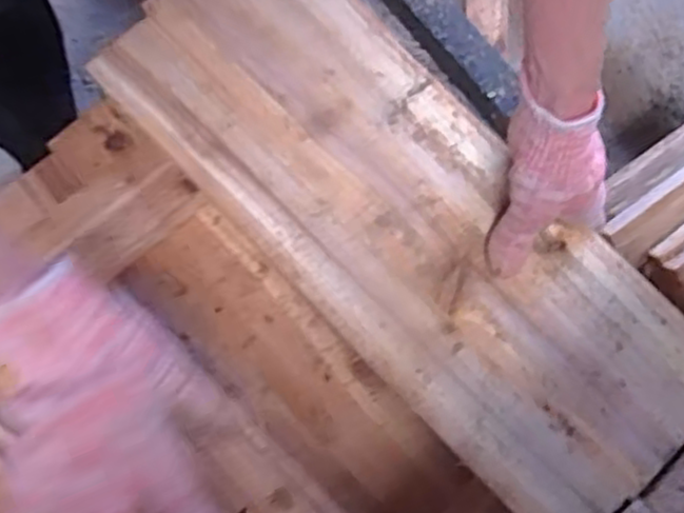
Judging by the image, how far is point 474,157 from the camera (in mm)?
572

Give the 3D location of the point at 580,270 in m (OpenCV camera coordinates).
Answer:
(0.173, 0.010, 0.549)

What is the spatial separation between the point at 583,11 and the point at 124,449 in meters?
0.343

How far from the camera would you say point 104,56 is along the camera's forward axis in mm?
586

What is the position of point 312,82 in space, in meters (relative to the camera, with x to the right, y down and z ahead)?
(-0.021, -0.131, 0.589)

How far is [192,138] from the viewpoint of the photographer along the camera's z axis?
0.575 meters

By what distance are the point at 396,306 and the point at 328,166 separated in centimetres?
11.3

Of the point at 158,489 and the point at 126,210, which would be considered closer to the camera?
the point at 158,489

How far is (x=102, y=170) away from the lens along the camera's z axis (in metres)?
0.600

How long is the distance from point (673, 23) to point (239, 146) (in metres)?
0.860

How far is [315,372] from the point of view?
0.567 metres

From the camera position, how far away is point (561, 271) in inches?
21.63

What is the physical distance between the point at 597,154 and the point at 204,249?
291 millimetres

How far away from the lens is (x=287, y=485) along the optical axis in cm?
55.1

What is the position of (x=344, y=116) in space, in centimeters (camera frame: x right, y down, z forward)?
(0.3, -10.5, 58.3)

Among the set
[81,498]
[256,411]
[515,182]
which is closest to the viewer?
[81,498]

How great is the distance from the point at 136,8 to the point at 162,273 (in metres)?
0.679

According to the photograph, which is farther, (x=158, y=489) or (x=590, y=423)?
(x=590, y=423)

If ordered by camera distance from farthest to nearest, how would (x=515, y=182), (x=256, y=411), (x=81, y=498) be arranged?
(x=256, y=411) → (x=515, y=182) → (x=81, y=498)

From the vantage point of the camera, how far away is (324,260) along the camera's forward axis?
54.9 centimetres

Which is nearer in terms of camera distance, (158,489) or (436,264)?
(158,489)

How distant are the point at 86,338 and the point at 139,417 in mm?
51

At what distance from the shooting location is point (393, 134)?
0.579 m
